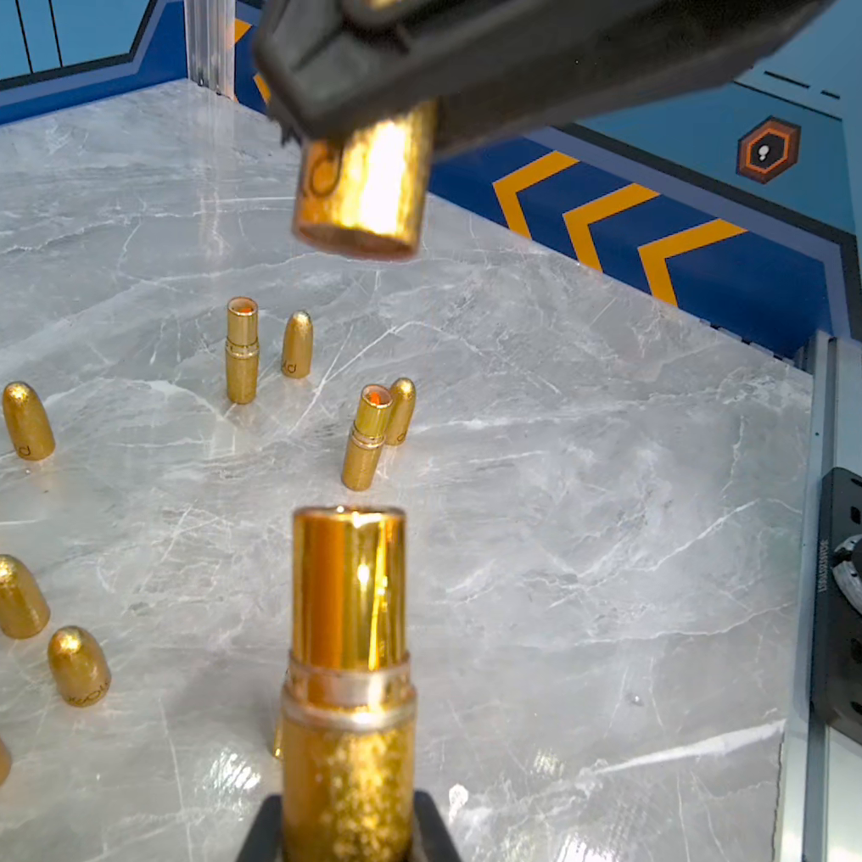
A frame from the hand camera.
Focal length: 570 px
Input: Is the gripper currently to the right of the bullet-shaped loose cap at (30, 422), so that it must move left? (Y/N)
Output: Y
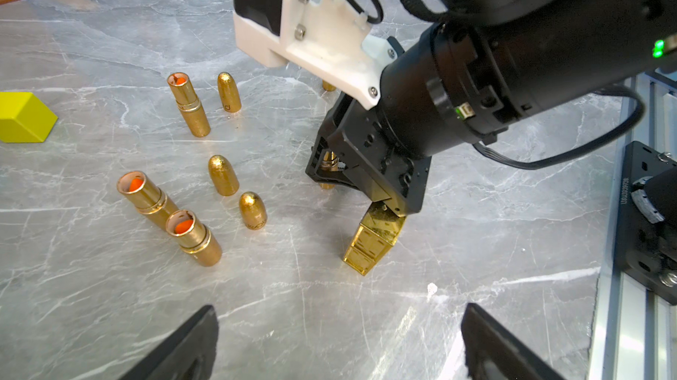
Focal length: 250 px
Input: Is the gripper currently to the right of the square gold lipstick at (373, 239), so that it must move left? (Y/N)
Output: N
